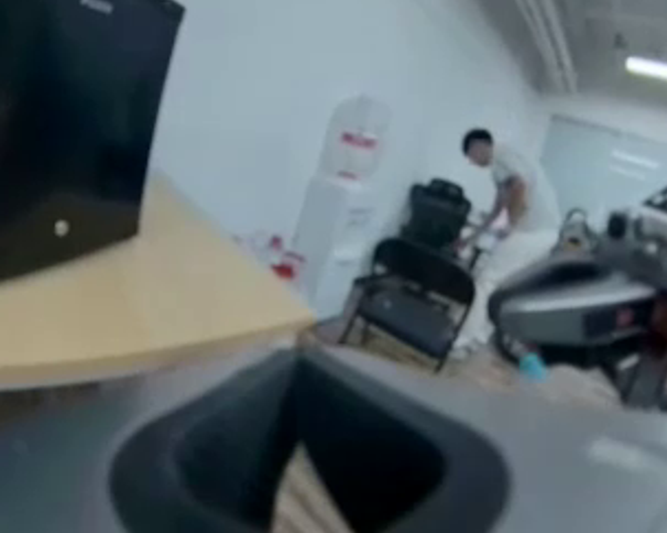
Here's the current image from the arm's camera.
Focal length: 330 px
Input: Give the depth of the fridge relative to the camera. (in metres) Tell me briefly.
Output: Measured from the camera, the fridge is 0.3 m away.
